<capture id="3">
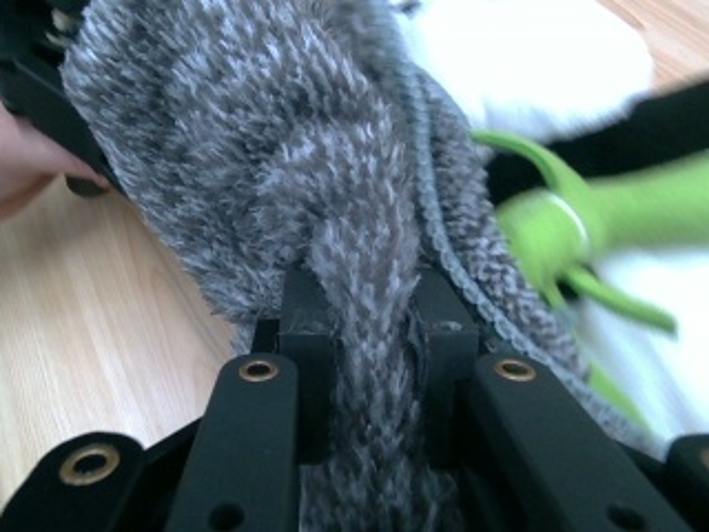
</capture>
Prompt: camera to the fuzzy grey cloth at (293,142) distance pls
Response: roughly 92 millimetres

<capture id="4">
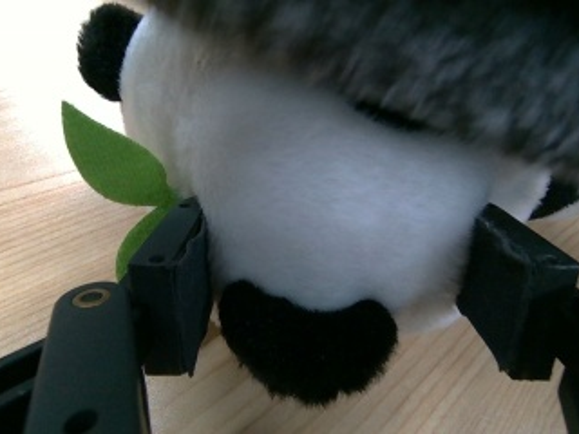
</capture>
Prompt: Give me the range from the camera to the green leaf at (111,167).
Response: roughly 98 millimetres

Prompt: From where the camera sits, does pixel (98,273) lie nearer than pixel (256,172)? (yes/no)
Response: no

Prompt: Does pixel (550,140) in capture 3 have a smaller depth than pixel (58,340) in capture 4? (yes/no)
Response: no

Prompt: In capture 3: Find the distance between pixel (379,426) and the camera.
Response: roughly 77 millimetres

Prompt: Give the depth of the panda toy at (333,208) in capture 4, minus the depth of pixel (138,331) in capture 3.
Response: -158 millimetres

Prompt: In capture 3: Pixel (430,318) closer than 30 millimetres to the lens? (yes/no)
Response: no

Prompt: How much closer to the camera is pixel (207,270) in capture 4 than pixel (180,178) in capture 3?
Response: 21 millimetres

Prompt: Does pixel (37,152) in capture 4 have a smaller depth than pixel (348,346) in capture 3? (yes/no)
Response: no

